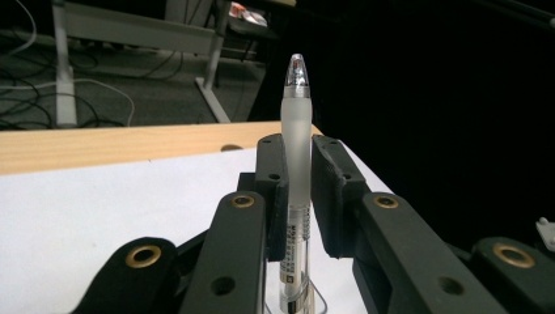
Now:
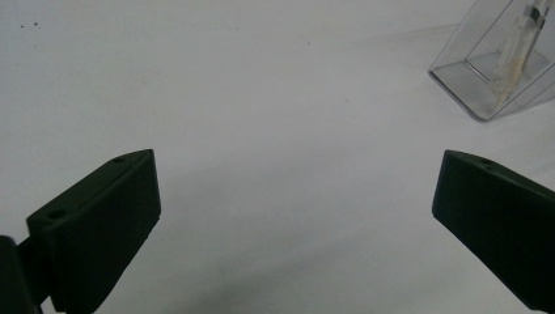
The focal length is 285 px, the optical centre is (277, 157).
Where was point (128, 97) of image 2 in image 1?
out of view
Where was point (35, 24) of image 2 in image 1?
out of view
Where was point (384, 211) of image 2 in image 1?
out of view
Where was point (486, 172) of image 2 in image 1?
on the gripper
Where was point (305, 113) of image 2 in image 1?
out of view
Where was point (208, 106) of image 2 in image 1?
out of view
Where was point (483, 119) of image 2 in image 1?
out of view
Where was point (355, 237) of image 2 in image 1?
out of view
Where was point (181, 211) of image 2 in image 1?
out of view
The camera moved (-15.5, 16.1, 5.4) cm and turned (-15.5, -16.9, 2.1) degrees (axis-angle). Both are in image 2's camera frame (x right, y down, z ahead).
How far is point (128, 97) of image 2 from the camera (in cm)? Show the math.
Match in image 1: out of view, so can't triangulate
Depth by eye ≈ 17.5 cm
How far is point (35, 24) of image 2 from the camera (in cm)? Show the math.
Match in image 1: out of view, so can't triangulate
Depth by eye ≈ 20.2 cm
